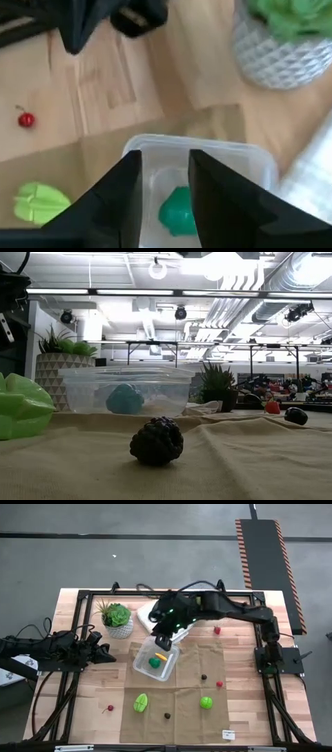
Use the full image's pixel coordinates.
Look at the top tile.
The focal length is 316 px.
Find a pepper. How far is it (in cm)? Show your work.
Position in the image: (176, 210)
Opposite edges: (171, 191), (179, 236)
Size in pixels = √((179 - 171)² + (236 - 191)²) = 46 px
Real size ≈ 5.1 cm
Depth = focal length × real size / size in pixels = 316 × 5.1 / 46 = 35.0 cm
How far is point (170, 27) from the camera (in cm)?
50.3
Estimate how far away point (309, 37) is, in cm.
30.8
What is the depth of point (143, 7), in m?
0.33
